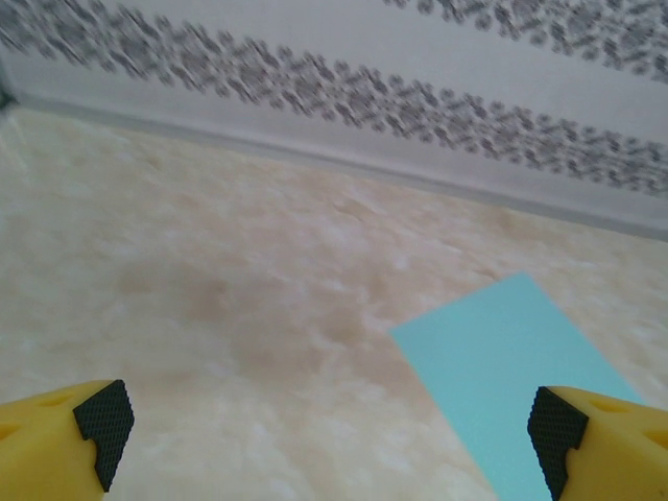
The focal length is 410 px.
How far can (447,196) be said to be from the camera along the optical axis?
498mm

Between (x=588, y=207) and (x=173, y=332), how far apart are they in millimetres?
542

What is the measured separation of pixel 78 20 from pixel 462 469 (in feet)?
1.723

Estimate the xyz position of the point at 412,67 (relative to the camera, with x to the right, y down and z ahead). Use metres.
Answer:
(0.089, -0.194, 0.425)

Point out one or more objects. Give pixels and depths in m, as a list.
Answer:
- sheet (511,365): 0.364 m

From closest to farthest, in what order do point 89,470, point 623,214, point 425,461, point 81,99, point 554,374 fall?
point 89,470 → point 425,461 → point 554,374 → point 81,99 → point 623,214

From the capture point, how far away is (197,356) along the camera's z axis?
303 mm

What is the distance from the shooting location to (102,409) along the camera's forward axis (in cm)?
8.4

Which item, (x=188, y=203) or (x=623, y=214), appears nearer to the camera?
(x=188, y=203)

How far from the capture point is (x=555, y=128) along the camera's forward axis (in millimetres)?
474

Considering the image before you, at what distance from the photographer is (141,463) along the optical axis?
0.827 feet

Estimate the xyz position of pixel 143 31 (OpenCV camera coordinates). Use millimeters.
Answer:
(-183, -221, 405)

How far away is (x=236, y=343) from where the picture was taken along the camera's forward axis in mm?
317

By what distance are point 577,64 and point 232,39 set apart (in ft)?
1.156

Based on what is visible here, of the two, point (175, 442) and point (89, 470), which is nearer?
point (89, 470)

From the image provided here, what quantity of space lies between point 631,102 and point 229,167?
44.7cm

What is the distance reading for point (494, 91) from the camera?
17.38 inches

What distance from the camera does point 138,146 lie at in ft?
1.408
